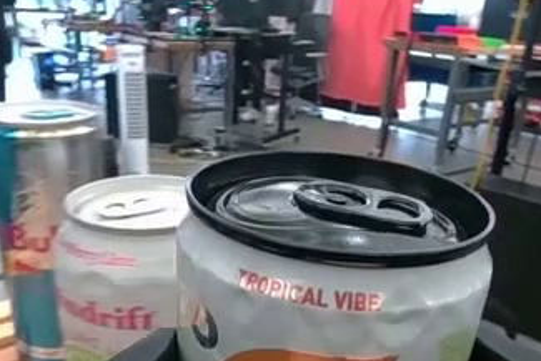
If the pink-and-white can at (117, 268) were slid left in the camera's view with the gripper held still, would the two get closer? no
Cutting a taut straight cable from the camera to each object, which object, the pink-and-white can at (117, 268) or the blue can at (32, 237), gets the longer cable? the blue can
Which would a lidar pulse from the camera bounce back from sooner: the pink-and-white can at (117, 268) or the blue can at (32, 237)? the pink-and-white can
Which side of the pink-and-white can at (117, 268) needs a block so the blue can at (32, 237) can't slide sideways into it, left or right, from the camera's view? left
